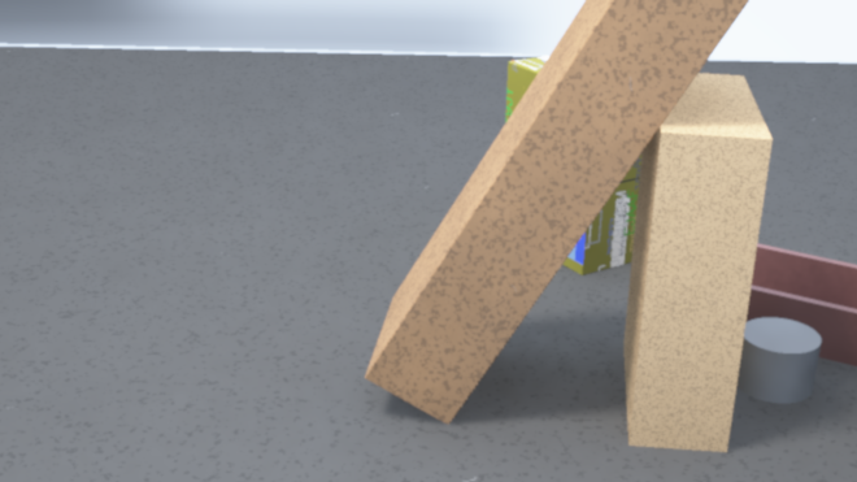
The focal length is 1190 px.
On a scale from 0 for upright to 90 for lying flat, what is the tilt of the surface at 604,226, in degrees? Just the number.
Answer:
0
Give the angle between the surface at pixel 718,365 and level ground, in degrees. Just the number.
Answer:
90
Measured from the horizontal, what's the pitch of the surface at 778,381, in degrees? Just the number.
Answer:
90
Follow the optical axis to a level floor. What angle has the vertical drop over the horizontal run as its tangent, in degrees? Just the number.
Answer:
23
